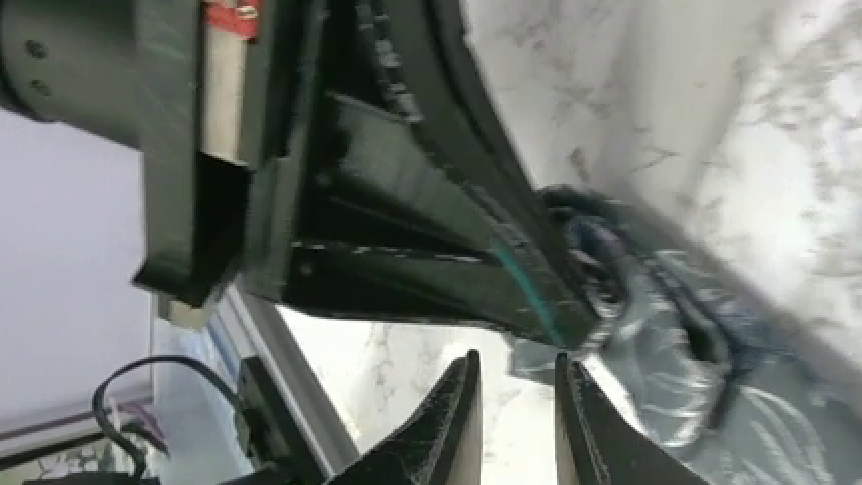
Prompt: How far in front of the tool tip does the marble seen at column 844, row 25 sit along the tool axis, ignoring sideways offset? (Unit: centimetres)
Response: That'd be 5.8 cm.

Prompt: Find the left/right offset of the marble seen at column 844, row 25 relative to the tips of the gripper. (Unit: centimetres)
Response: Estimate: 6.7 cm right.

